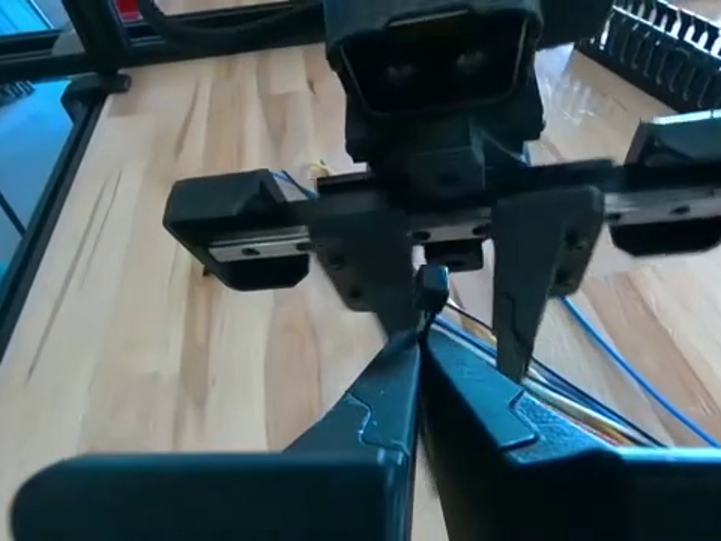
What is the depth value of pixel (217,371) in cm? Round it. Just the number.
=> 25
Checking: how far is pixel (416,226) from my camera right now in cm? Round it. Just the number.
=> 16
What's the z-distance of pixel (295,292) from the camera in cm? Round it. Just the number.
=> 28
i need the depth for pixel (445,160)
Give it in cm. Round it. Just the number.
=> 14
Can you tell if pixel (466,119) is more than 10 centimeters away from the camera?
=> yep
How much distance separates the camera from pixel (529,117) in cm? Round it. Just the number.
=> 14
